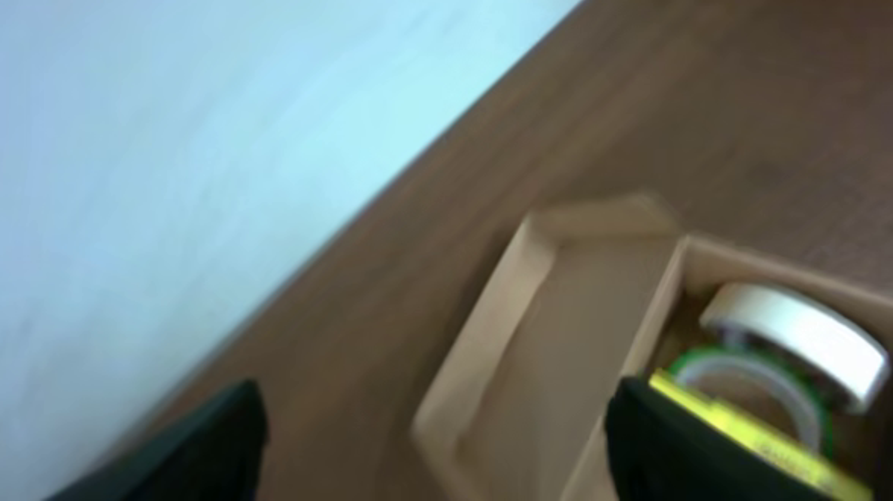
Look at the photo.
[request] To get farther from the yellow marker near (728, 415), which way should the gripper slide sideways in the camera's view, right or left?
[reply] Left
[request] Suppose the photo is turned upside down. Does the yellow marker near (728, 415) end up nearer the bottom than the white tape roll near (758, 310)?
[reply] No
